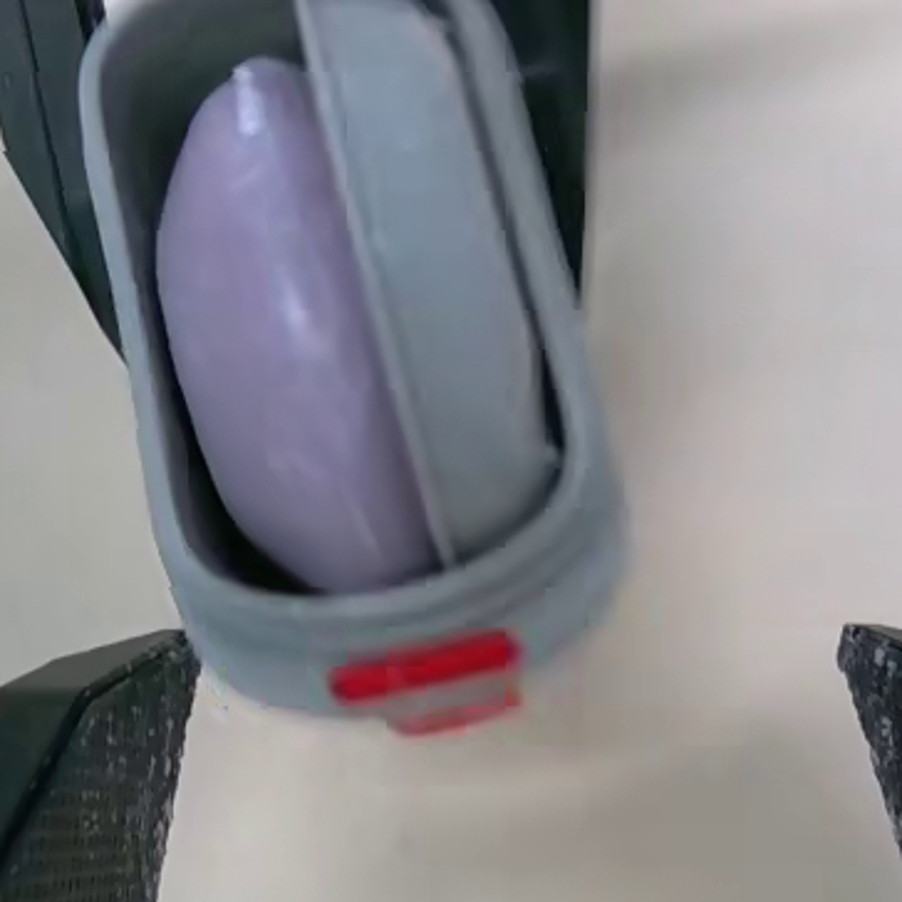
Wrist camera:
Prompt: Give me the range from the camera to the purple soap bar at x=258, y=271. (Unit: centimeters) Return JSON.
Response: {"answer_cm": 8.5}

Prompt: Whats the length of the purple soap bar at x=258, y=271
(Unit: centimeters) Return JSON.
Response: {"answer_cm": 4.8}

